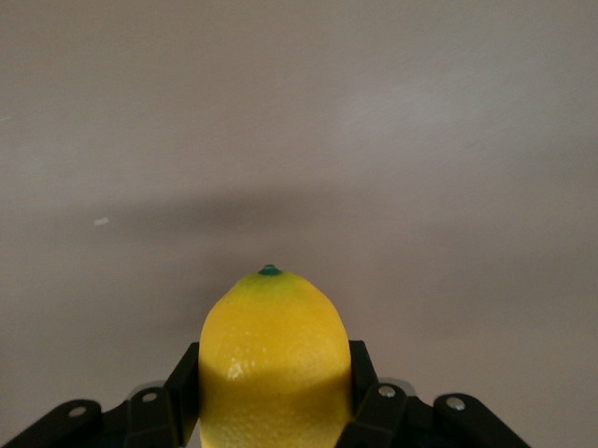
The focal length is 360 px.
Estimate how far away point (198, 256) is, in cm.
29.0
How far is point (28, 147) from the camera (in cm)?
28.4
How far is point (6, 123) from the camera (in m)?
0.281
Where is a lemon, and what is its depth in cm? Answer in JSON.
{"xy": [275, 357], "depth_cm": 11.9}
